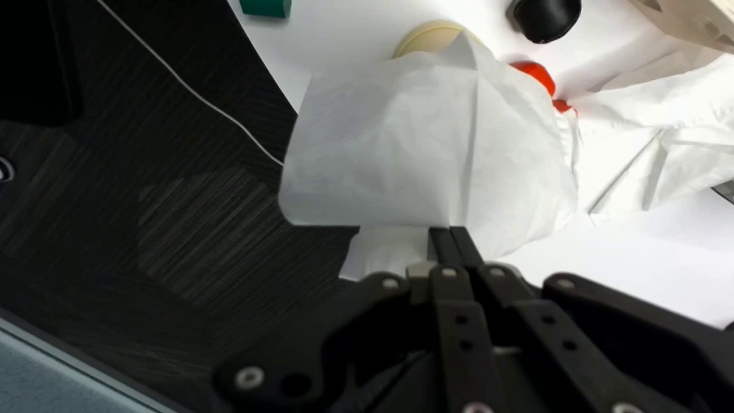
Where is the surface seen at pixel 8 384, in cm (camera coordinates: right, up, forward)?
(-141.9, -69.5, 165.5)

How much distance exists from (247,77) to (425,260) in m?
1.154

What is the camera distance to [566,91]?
0.440 meters

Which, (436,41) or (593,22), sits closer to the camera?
(436,41)

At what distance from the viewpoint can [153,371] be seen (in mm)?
1867

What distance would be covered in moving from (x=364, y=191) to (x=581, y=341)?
9.7 cm

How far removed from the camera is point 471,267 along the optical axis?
0.136 metres

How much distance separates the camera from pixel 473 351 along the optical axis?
0.283ft

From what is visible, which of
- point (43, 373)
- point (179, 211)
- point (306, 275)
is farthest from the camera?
point (43, 373)

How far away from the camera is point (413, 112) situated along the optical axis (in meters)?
0.167

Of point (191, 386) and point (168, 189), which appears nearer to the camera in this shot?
point (168, 189)

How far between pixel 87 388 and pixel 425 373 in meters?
2.253

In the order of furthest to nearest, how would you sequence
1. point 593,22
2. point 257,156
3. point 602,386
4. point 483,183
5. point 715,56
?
point 257,156 → point 593,22 → point 715,56 → point 483,183 → point 602,386

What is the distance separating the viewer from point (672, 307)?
1.926ft

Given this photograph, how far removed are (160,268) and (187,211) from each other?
0.979 feet

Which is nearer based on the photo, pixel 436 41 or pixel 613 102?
pixel 436 41

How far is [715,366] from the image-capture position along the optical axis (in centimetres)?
9.0

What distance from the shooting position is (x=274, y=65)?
1.444ft

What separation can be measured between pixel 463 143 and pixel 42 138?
1561mm

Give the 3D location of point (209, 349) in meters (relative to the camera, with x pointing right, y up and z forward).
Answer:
(-0.675, -0.597, 1.770)

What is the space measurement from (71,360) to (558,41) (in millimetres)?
2191

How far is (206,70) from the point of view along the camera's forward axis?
1.181m

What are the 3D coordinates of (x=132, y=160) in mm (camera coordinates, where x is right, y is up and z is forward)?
(-751, 149, 1329)
